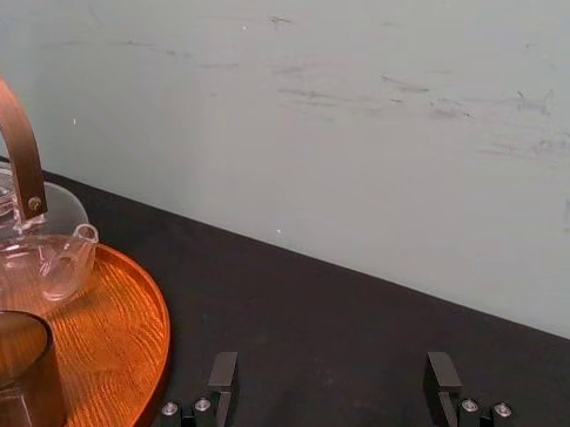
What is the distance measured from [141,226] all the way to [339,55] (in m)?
0.275

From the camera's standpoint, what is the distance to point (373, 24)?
0.374 meters

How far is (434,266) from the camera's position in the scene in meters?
0.416

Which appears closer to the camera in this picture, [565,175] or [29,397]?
[29,397]

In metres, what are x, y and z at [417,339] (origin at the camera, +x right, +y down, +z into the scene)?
(0.106, 0.101, 0.361)

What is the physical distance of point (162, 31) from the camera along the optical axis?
0.477 metres

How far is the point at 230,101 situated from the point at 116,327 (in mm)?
238

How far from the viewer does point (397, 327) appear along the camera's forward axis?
37.3 centimetres

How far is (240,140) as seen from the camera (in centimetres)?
47.3

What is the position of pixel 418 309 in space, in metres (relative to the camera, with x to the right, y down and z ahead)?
(0.118, 0.084, 0.398)

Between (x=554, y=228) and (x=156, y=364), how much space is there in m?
0.319

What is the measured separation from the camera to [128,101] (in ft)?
1.737

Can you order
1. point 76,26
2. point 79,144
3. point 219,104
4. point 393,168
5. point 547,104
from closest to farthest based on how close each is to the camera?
point 547,104 → point 393,168 → point 219,104 → point 76,26 → point 79,144

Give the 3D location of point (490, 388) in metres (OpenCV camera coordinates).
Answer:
(0.146, 0.125, 0.315)

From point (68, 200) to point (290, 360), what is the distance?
0.216 metres

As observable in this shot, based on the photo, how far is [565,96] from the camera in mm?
323

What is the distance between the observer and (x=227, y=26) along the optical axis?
1.440ft

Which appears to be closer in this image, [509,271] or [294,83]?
[509,271]

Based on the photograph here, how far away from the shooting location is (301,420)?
285mm

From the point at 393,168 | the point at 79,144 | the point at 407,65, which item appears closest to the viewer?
the point at 407,65

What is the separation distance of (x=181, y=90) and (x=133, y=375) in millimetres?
296

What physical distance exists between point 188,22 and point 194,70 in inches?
1.76

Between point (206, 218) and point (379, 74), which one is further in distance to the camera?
point (206, 218)
